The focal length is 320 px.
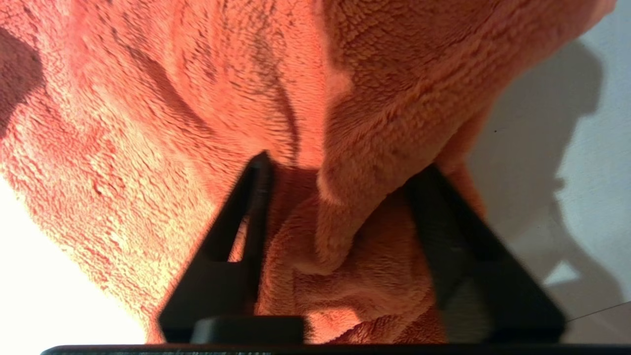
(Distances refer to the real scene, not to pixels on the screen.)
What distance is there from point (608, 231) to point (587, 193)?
1.10 inches

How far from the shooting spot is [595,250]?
0.161 m

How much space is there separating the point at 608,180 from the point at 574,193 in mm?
14

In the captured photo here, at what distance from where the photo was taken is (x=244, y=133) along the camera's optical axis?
0.129 metres

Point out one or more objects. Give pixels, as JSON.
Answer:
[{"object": "cloth", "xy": [196, 98]}]

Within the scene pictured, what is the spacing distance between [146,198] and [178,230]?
21mm

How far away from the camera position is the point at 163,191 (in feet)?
0.480

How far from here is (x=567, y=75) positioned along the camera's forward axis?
127 mm

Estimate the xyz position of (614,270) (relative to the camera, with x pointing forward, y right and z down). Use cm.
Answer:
(16.6, 15.7, 4.8)

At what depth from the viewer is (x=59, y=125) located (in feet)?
0.460

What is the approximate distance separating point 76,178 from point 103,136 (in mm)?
25

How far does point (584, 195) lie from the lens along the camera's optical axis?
149mm

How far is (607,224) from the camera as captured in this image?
15.5 centimetres

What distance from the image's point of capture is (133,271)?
15.2 centimetres

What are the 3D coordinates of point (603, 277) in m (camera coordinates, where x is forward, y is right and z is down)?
(0.167, 0.152, 0.052)
